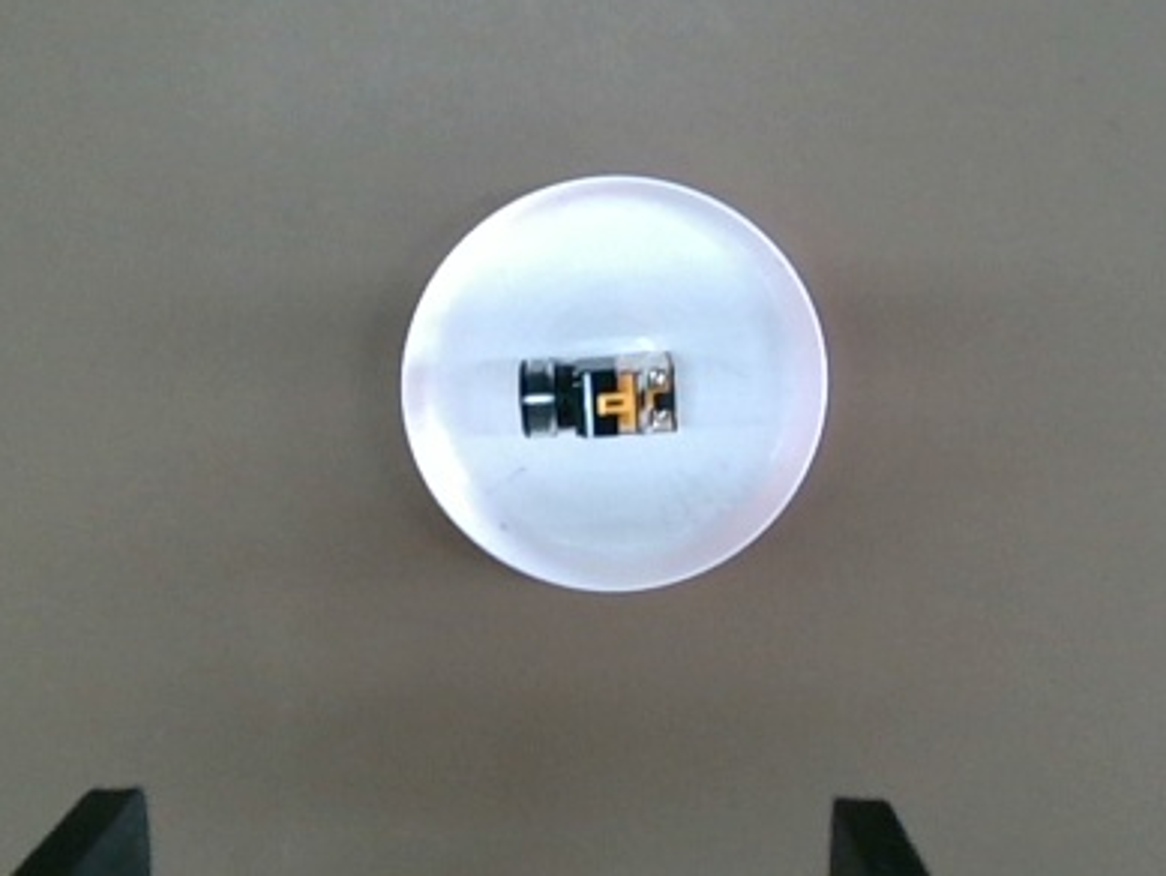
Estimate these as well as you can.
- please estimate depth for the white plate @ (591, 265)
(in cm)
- It's about 50.4 cm away.
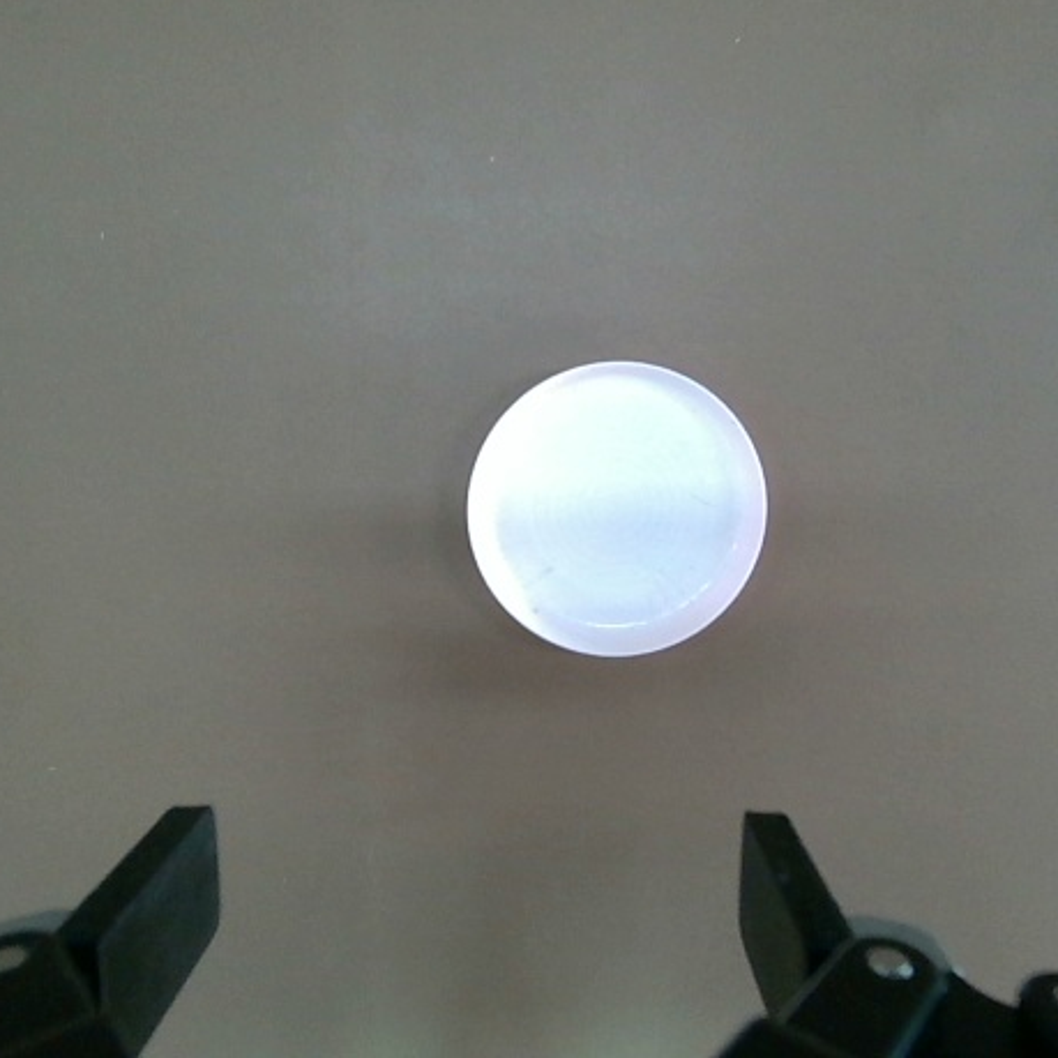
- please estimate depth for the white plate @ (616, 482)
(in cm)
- It's about 56.3 cm away.
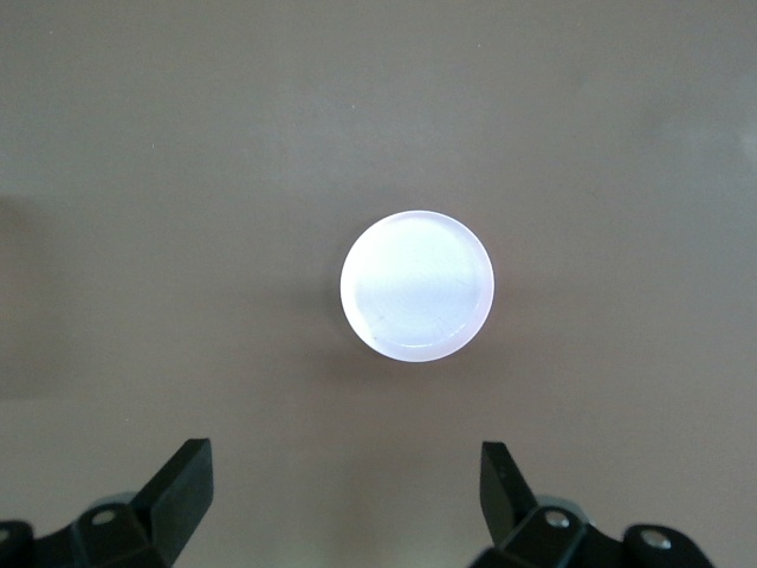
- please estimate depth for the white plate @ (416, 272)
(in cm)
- It's about 56.3 cm away.
